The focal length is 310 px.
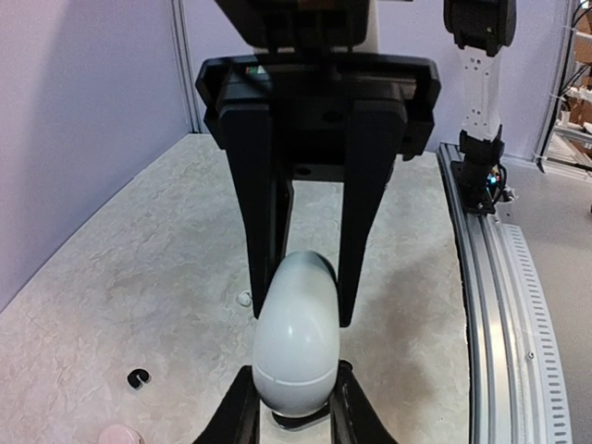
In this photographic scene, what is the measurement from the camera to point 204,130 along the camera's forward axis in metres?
0.94

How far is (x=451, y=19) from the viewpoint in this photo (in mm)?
331

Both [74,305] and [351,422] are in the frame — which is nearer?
[351,422]

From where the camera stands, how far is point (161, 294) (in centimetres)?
41.5

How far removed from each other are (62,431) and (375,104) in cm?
43.8

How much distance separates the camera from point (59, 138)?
1.610 ft

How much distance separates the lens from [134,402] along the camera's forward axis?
28.5 centimetres

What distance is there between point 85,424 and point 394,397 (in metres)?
0.35

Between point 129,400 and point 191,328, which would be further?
point 191,328

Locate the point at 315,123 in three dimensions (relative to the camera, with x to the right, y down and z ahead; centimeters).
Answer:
(0.9, -3.6, 11.6)

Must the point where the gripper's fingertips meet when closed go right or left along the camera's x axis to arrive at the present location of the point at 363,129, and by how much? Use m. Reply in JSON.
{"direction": "right", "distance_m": 0.023}

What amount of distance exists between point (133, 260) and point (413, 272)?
17.31 inches

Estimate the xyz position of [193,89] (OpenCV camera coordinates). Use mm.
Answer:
(-307, -395, 883)

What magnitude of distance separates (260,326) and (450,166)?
712 mm

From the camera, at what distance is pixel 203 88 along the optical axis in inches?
4.71

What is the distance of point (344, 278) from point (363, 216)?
0.88 inches

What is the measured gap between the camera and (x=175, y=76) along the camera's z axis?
81.0 centimetres

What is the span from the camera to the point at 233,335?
1.192 ft

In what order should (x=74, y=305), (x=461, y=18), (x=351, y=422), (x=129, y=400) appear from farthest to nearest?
1. (x=74, y=305)
2. (x=461, y=18)
3. (x=129, y=400)
4. (x=351, y=422)

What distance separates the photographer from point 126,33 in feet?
1.94

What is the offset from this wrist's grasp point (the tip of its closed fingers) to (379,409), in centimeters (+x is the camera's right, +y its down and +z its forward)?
(9.0, 14.7, 18.7)

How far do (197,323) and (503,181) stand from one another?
0.61 meters

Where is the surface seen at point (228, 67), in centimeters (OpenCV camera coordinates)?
(-2.7, -6.1, 11.6)

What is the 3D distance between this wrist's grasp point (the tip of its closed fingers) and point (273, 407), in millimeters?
19

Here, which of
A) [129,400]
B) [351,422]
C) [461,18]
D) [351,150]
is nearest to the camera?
[351,422]

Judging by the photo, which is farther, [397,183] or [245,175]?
[397,183]

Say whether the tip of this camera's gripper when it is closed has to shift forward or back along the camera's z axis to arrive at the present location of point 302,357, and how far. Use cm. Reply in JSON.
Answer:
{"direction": "back", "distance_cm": 2.0}
